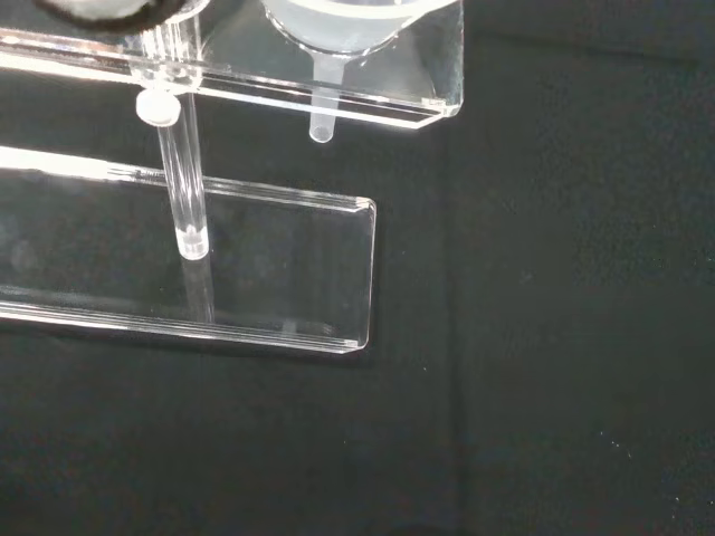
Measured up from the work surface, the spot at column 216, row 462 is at 0.0 cm.
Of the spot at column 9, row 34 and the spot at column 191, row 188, the spot at column 191, row 188 is lower.
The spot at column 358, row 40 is 19.9 cm above the work surface.
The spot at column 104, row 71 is 17.5 cm above the work surface.
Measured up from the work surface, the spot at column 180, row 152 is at 10.0 cm.
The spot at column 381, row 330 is 0.0 cm above the work surface.
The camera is 34.0 cm above the work surface.
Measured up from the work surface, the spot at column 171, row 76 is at 17.7 cm.
